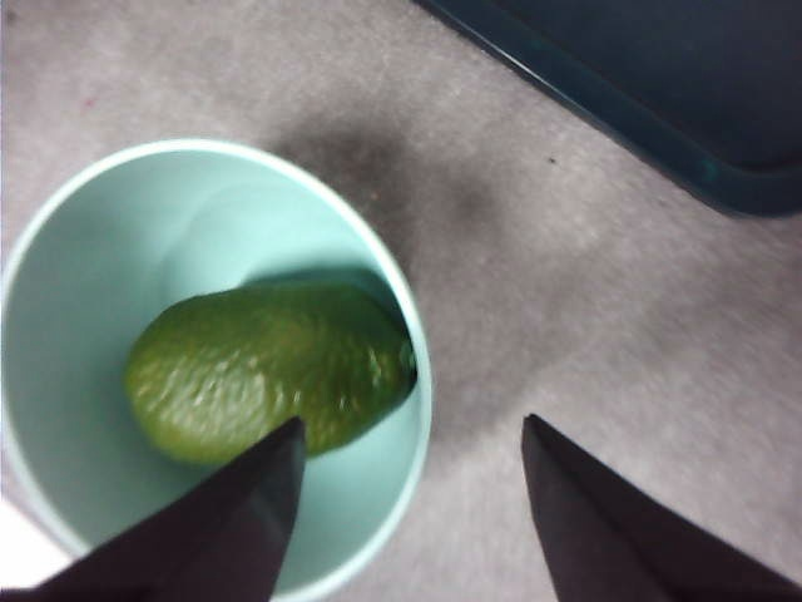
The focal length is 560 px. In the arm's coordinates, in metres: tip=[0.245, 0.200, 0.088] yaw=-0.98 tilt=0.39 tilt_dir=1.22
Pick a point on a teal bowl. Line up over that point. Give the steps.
Teal bowl: pixel (173, 220)
Spot straight below the gripper: (423, 424)
Gap right in the image ≈ -0.085 m
Gap up in the image ≈ 0.050 m
Image right, in the arm's axes = (cos(yaw), sin(yaw)) = (cos(-0.98), sin(-0.98)) = (0.557, -0.830)
Image up, in the arm's axes = (-sin(yaw), cos(yaw)) = (0.830, 0.557)
Move = gap right × image right + gap up × image up = -0.085 × (0.557, -0.830) + 0.050 × (0.830, 0.557) = (-0.006, 0.098) m
Target = tip + move = (0.245, 0.200) + (-0.006, 0.098) = (0.239, 0.298) m
Length of the move = √((-0.006)² + 0.098²) = 0.098 m
Lined up before moving (within 0.02 m)? 0.098 ≥ 0.02, so no
